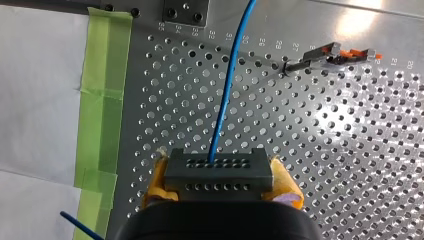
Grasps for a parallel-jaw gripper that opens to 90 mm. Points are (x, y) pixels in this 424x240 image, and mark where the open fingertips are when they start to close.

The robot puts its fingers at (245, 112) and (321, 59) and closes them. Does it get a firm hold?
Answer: No

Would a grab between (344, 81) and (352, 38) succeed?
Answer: Yes

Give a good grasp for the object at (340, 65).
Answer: [[332, 79], [341, 37]]

